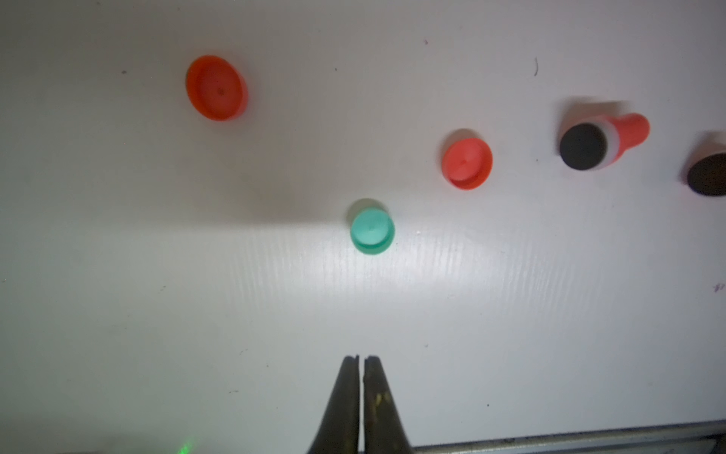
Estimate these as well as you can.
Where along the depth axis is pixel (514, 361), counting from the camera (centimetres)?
Maybe 19 cm.
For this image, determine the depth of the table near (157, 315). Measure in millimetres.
It's roughly 162 mm from the lens.
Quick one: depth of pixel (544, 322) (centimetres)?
18 cm or so.
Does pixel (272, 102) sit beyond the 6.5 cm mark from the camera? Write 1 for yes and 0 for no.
1
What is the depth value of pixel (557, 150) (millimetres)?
Around 147 mm.
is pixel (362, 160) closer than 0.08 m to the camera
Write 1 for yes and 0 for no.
0
